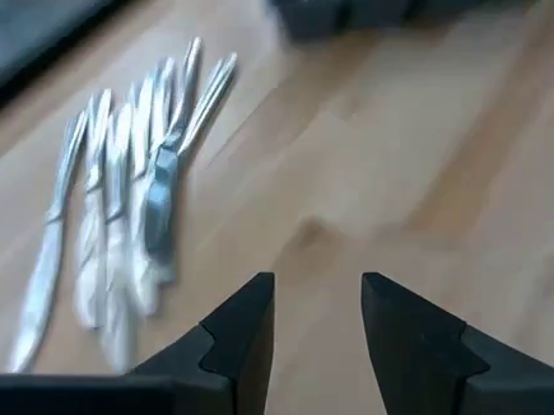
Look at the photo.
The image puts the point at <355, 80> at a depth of 32 centimetres.
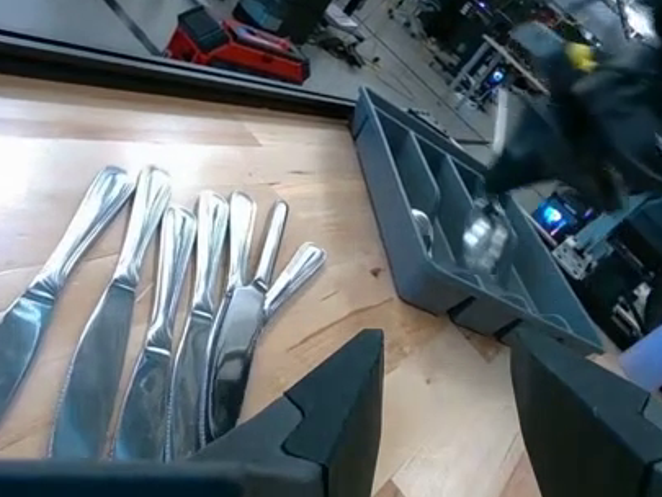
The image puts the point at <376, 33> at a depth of 421 centimetres.
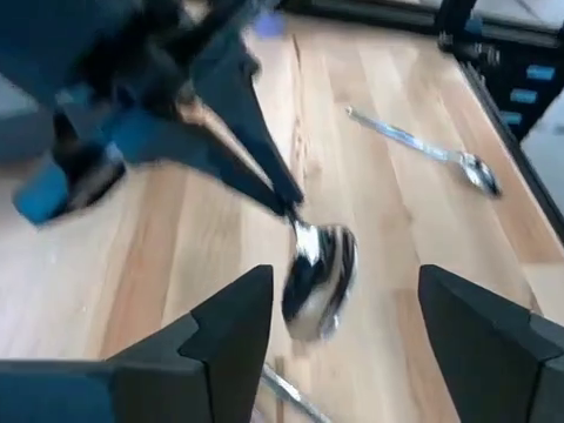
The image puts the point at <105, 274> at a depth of 24 centimetres.
